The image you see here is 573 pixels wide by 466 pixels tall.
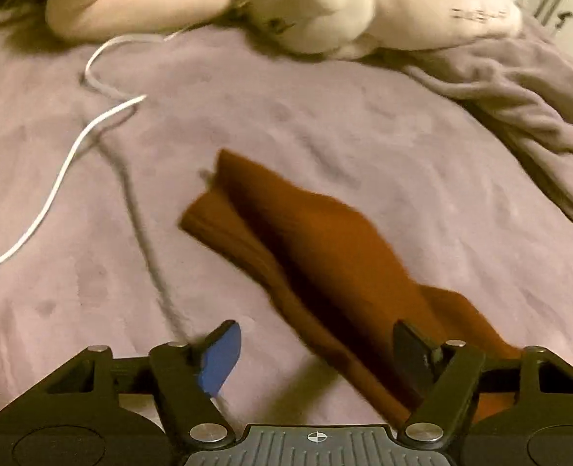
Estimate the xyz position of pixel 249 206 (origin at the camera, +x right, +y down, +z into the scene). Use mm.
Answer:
(-21, -15, 211)

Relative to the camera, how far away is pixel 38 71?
270 mm

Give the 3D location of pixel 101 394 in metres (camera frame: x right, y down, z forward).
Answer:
(-0.043, 0.037, 0.071)

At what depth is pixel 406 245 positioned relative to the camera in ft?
0.846

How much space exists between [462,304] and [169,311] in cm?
17.5

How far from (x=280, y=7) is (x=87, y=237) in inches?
13.49

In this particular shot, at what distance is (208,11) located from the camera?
0.370 metres

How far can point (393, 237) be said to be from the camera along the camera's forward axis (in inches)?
10.22

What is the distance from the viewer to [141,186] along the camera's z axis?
215mm

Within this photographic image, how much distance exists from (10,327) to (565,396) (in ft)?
0.731

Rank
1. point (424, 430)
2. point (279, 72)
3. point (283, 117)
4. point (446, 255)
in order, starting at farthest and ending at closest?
point (279, 72) > point (283, 117) > point (446, 255) > point (424, 430)

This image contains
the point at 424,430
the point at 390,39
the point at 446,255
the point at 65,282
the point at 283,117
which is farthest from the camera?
the point at 390,39

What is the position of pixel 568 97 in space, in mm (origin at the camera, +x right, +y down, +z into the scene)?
(451, -224, 432)

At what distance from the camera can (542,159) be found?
450mm

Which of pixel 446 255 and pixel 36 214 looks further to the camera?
pixel 446 255

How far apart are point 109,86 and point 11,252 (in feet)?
0.576

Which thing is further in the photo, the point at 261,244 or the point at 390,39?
the point at 390,39

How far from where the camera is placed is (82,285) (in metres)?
0.173

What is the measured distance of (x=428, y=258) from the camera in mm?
257

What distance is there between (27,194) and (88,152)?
2.08 inches

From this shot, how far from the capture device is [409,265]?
24.5cm

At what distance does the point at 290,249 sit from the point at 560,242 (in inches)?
14.86

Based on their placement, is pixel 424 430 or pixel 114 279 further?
pixel 114 279
